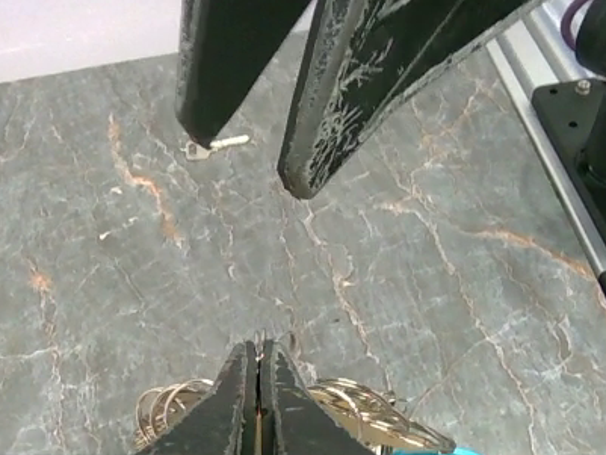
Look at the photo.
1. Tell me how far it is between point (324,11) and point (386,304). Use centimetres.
27.6 cm
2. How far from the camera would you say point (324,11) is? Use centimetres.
11.3 cm
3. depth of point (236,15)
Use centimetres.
13.8 cm
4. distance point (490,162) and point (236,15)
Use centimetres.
34.1 cm
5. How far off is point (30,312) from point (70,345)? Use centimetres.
4.6 cm
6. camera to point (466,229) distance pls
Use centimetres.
40.5 cm
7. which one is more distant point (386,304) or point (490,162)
Point (490,162)
